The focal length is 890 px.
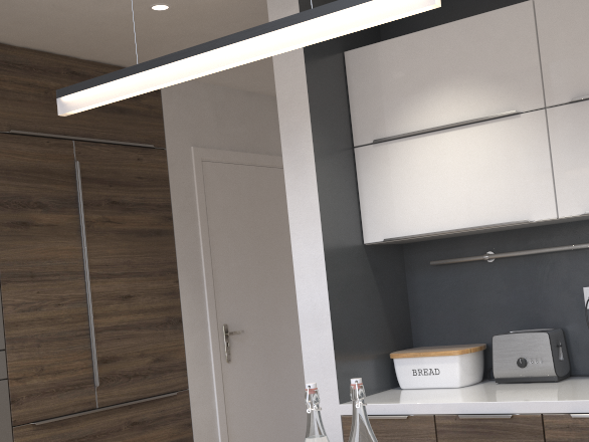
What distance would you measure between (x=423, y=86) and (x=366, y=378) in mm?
1164

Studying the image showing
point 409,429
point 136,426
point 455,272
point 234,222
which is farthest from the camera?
point 234,222

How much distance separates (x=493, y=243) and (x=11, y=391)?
2096 mm

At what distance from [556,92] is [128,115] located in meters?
2.25

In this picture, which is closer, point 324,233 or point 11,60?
point 324,233

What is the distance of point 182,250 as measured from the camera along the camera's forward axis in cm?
471

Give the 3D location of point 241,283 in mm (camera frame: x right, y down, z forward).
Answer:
(-295, 355, 5045)

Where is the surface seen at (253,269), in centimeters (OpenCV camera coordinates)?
(-23, 28, 515)

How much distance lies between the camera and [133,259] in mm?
4430

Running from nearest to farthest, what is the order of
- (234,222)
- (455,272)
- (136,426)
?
(455,272) < (136,426) < (234,222)

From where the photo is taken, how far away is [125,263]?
14.4ft

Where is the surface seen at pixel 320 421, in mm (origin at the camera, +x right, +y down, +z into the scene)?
(46, 361, 1595)

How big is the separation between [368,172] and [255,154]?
5.85ft

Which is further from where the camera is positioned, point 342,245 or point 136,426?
point 136,426

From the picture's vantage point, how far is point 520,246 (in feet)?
11.6

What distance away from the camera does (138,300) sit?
174 inches

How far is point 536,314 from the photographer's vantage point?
3487 mm

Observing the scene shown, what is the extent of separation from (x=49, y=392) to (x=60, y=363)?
0.45 feet

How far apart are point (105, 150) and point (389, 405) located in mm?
1997

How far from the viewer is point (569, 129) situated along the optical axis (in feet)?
10.1

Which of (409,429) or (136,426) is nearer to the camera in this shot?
(409,429)

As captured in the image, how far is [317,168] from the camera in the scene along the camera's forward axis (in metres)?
3.41

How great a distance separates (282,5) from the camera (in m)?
3.50
